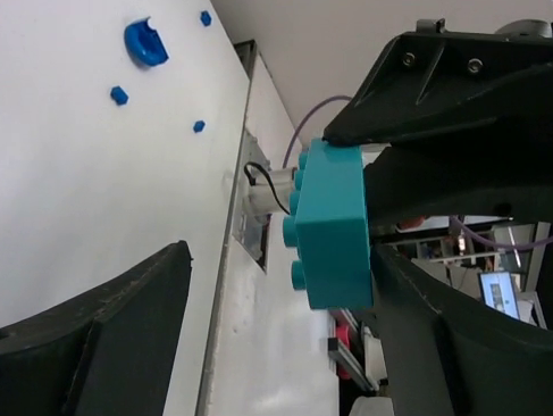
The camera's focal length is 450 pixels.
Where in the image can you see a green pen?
Not visible

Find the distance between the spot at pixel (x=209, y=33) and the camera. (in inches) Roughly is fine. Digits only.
26

